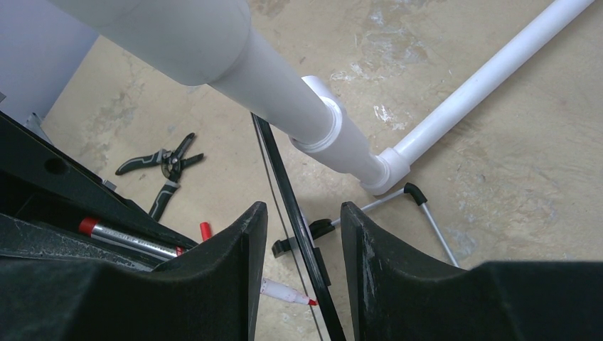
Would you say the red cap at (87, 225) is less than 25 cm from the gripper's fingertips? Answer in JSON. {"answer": true}
